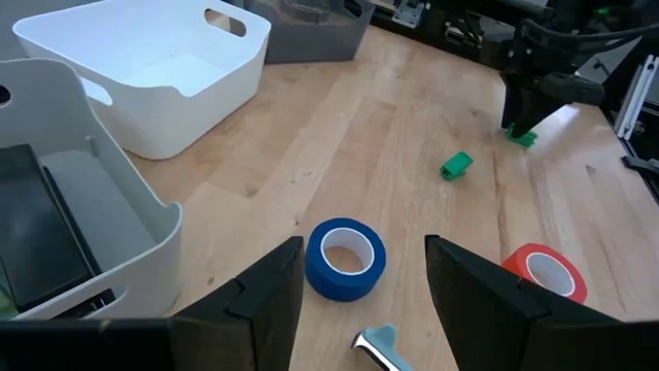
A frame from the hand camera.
**Question:** which way would the white bin at (168, 70) have to go, left or right, to be in the middle of the frame horizontally?
**Answer:** Right.

**Question:** Up or down in the image: which way must the blue tape roll move to reach the grey bin at (316, 32)?
**Answer:** Up.

**Question:** Is the gripper on the left-hand side of the grey bin at (316, 32)? (Y/N)
**Answer:** N.

**Question:** Does the grey bin at (316, 32) have to move farther from or closer to the camera to get to the blue tape roll?
**Answer:** Closer.

**Question:** In the image, is the blue tape roll up or down from the white bin at (168, 70)?
**Answer:** Down.

